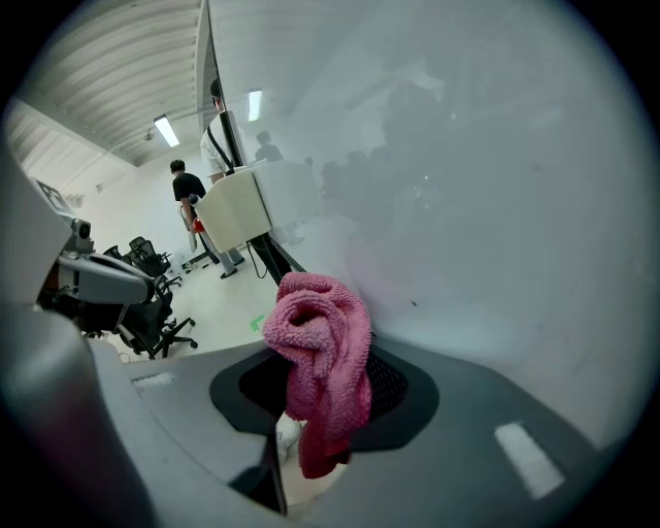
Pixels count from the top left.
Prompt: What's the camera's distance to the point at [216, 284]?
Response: 1.95 meters

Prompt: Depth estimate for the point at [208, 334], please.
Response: 1.17 meters

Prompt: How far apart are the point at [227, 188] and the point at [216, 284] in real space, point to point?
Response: 2.32 meters

